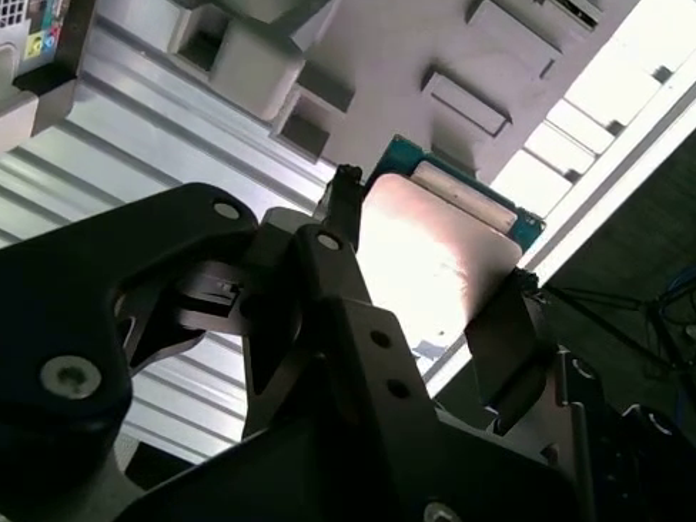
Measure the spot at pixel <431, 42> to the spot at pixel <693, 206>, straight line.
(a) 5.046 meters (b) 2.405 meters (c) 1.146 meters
(c)
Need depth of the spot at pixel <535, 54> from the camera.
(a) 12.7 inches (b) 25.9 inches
(a)
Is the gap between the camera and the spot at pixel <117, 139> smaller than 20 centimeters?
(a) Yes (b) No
(b)
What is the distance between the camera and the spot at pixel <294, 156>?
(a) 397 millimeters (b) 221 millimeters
(a)
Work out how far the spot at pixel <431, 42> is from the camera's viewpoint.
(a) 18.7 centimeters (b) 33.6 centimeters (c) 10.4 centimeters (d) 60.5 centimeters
(b)
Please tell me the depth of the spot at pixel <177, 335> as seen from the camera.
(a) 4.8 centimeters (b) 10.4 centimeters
(b)
